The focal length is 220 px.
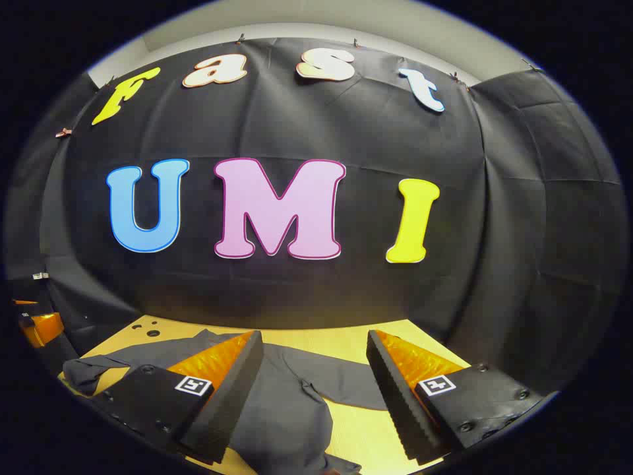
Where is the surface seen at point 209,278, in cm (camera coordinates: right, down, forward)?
(-33.1, 14.1, 58.4)

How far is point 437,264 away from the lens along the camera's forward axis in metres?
0.721

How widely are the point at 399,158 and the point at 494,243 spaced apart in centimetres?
59.0

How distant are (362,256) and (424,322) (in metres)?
0.500

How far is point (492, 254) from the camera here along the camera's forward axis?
67.0 cm

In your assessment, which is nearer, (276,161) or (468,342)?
(276,161)

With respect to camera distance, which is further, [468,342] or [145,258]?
[468,342]

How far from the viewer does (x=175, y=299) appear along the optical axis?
597 millimetres

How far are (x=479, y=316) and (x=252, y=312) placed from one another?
0.913m

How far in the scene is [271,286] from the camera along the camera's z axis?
62.2 centimetres

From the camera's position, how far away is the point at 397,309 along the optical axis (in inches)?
28.96

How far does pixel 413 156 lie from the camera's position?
0.644m

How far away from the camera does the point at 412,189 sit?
652 millimetres

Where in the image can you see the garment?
(281, 408)

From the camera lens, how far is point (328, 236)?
23.76 inches

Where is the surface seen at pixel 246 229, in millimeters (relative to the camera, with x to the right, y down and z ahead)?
(-195, -27, 564)

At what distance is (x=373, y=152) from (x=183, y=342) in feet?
3.052

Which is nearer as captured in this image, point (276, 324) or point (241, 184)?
point (241, 184)
